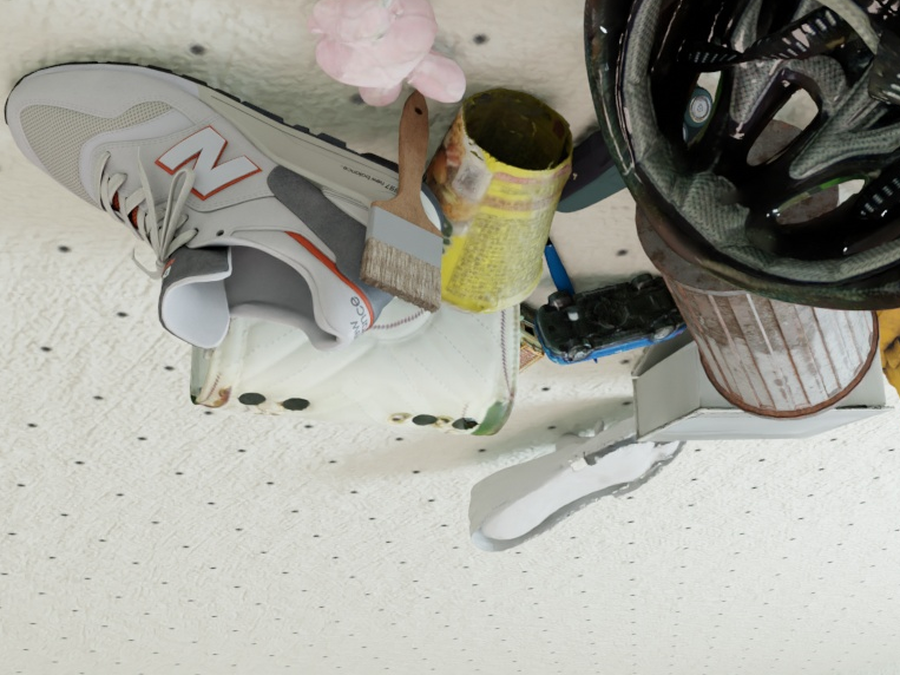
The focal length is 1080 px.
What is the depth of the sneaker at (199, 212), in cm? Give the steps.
Edge pixels: (11, 134), (393, 298)
Physical size across the view ≈ 21.3 cm
Apparent size = √((393 − 11)² + (298 − 134)²) = 416 px
Depth = focal length × physical size / apparent size = 1080 × 21.3 / 416 = 55.3 cm
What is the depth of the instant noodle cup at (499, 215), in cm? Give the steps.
Edge pixels: (523, 91), (460, 309)
Physical size across the view ≈ 13.4 cm
Apparent size = √((523 − 460)² + (309 − 91)²) = 227 px
Depth = focal length × physical size / apparent size = 1080 × 13.4 / 227 = 63.8 cm
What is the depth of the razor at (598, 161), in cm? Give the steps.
Edge pixels: (565, 186), (712, 112)
Physical size across the view ≈ 10.0 cm
Apparent size = √((712 − 565)² + (186 − 112)²) = 165 px
Depth = focal length × physical size / apparent size = 1080 × 10.0 / 165 = 65.5 cm
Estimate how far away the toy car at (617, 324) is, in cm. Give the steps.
Edge pixels: (533, 333), (675, 304)
Physical size across the view ≈ 11.0 cm
Apparent size = √((675 − 533)² + (333 − 304)²) = 145 px
Depth = focal length × physical size / apparent size = 1080 × 11.0 / 145 = 81.9 cm
